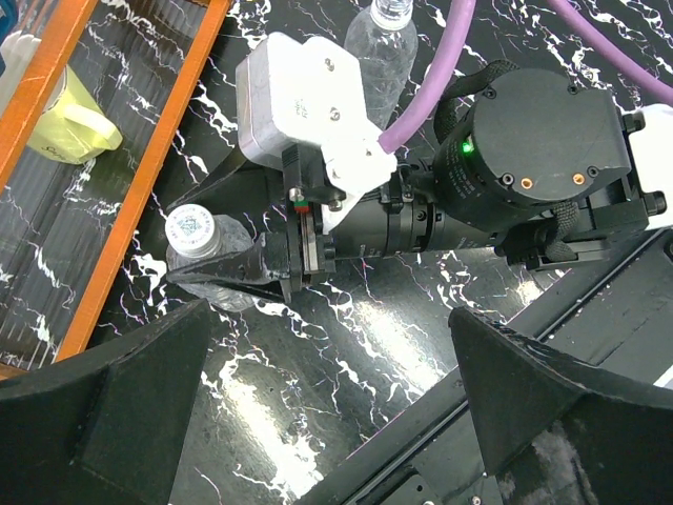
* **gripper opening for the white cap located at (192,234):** 1.2 inches.
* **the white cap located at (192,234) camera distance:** 9.7 inches.
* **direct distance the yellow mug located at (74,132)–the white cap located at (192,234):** 8.7 inches.
